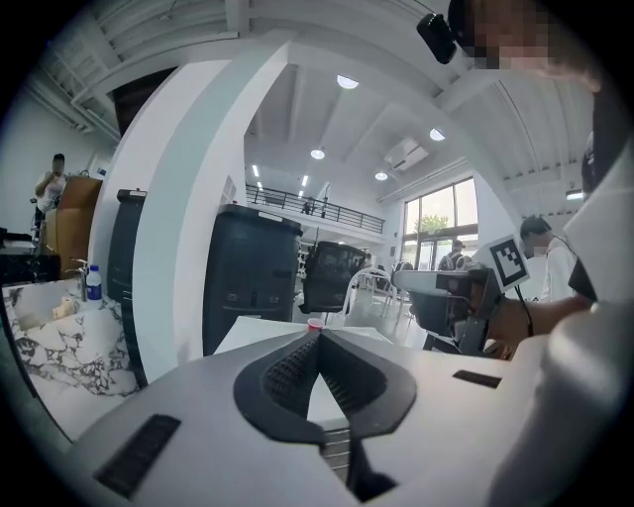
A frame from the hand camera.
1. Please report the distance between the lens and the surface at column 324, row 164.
Approximately 574 cm
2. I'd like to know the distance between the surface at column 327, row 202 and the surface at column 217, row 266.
Approximately 612 cm
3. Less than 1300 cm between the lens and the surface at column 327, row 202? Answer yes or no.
Yes
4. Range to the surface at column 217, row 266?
Approximately 68 cm
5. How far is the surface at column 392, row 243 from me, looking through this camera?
Approximately 601 cm
